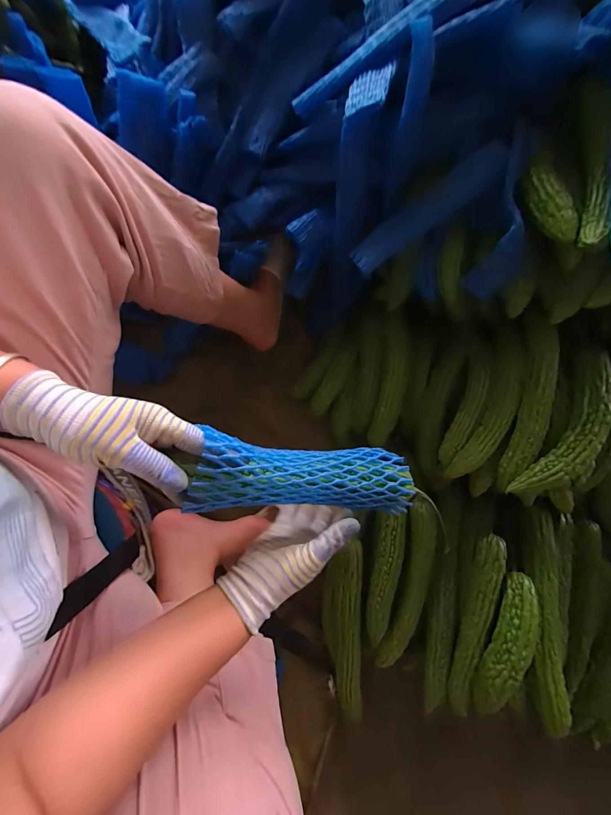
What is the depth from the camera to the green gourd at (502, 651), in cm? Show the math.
Edge pixels: (529, 577), (484, 714)
Real span across the line of sight ≈ 20.5 cm
Apparent span = sqrt((529 - 484)^2 + (714 - 577)^2) = 144 px
Focal length ≈ 340 px
Depth = focal length * real span / apparent span = 340 * 20.5 / 144 = 48.4 cm
